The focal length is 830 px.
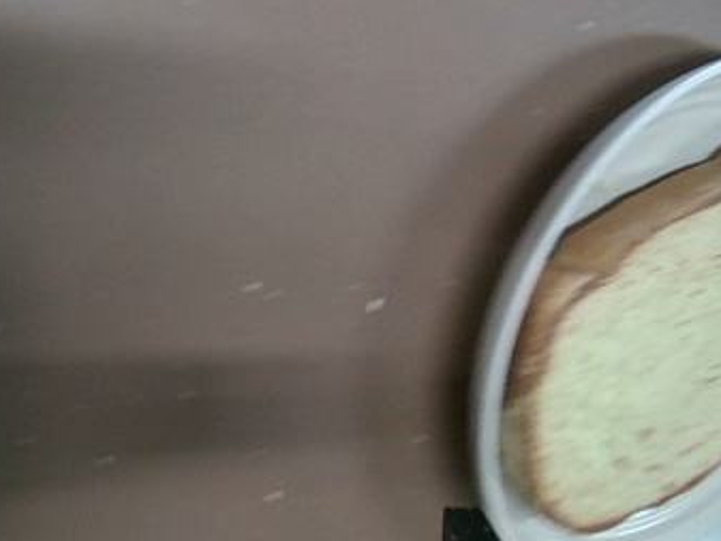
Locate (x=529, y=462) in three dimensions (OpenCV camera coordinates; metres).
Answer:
(0.049, 0.057, 0.260)

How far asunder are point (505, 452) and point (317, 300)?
79mm

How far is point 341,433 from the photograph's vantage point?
0.251 m

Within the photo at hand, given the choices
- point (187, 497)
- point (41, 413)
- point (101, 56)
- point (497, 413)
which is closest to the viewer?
point (101, 56)

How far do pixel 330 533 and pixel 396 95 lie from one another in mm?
135

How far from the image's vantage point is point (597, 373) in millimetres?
261

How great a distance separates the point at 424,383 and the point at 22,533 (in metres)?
0.123

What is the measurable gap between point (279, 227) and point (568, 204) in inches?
3.04

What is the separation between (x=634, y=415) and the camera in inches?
10.95

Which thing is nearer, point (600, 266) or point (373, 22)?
point (373, 22)

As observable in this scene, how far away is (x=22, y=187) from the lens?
17.9 centimetres

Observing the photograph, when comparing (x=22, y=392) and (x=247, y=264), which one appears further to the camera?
(x=247, y=264)

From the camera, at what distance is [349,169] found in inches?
8.74

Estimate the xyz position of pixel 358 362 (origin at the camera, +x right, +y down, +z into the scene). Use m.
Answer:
(-0.001, 0.026, 0.245)

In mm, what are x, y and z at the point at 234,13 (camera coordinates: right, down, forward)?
(-30, -61, 191)

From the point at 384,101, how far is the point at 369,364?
77 millimetres

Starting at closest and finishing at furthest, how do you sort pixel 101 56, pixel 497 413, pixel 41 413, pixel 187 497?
pixel 101 56 < pixel 41 413 < pixel 187 497 < pixel 497 413

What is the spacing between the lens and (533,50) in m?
0.240

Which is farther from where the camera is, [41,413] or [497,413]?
[497,413]

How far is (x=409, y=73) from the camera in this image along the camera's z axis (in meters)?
0.221

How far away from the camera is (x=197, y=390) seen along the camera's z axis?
22.0 cm

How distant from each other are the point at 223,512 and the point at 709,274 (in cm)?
16.6

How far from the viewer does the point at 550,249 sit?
0.841 ft
